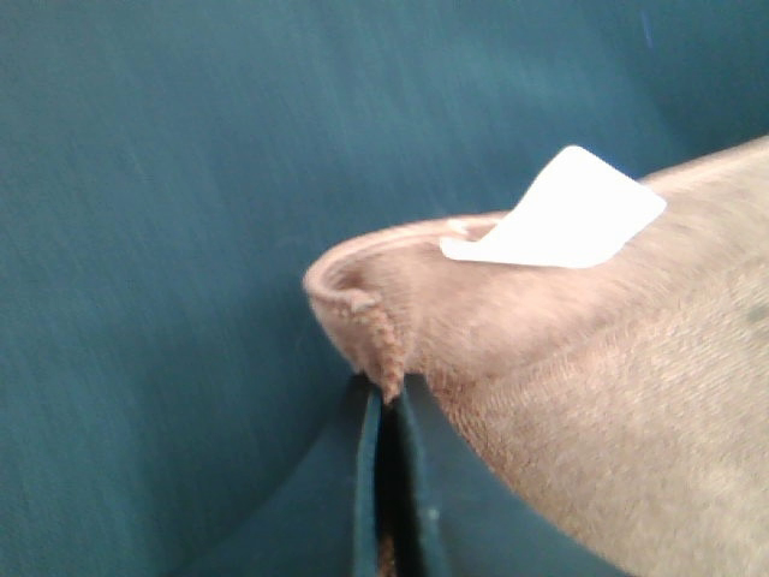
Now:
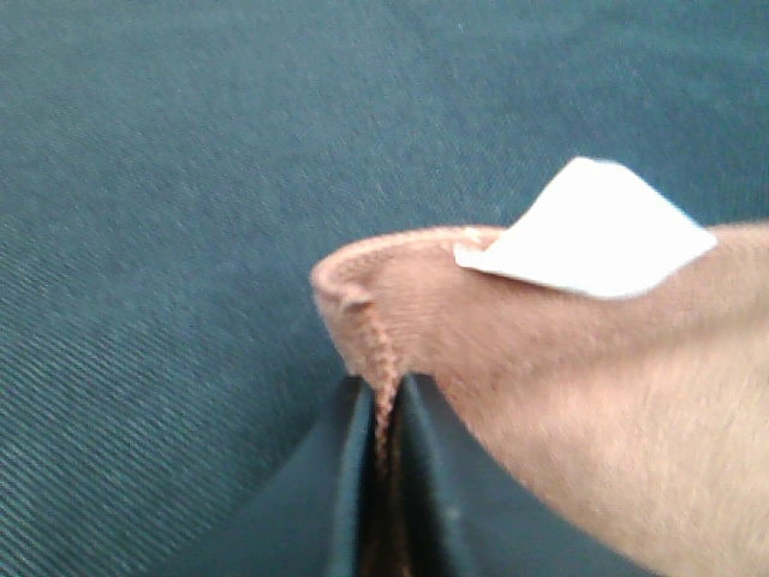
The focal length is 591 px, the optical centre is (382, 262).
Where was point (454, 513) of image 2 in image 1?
on the gripper
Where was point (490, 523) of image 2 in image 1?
on the gripper
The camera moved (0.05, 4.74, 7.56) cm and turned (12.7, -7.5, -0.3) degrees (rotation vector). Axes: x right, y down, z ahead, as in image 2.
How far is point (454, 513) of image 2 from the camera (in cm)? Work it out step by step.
Match in image 1: it moves with the camera, so can't triangulate
Depth by eye ≈ 7.1 cm
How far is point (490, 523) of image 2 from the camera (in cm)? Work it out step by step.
Match in image 1: it moves with the camera, so can't triangulate
Depth by eye ≈ 6.9 cm
